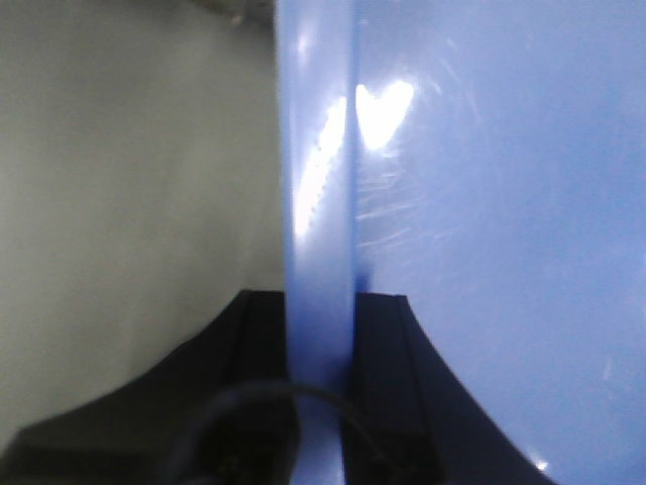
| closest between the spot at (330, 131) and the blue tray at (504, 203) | The spot at (330, 131). |
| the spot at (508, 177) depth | 15.5 centimetres. |
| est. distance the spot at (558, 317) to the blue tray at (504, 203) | 4.5 centimetres. |
